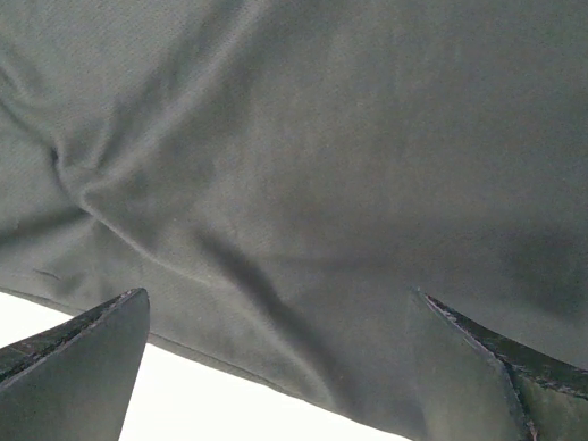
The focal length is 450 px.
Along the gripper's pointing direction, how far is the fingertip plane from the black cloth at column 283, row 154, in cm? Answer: Roughly 6.9 cm ahead of the tips.
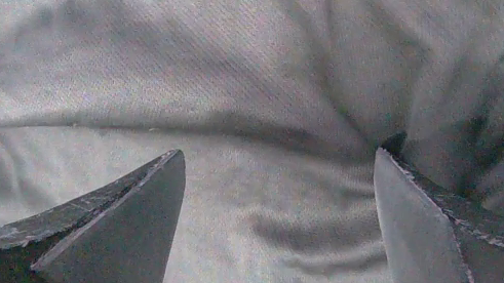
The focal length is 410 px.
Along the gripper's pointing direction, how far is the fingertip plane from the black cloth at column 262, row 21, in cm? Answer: Roughly 3.6 cm ahead of the tips.
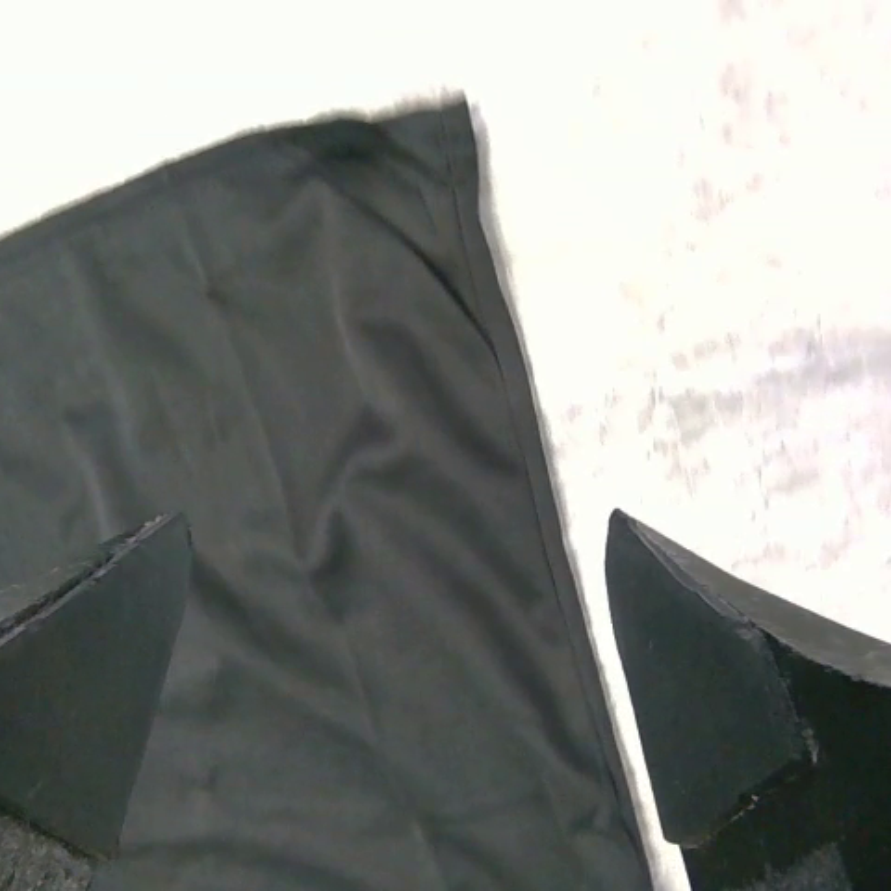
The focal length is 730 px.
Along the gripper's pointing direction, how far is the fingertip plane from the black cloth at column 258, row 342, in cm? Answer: Roughly 11.3 cm ahead of the tips.
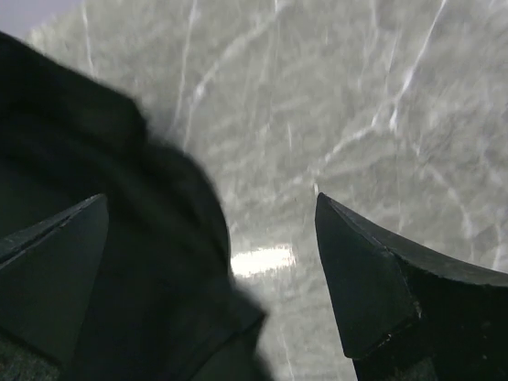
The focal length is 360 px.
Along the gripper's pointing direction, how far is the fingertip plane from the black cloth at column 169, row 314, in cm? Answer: Roughly 1.7 cm ahead of the tips.
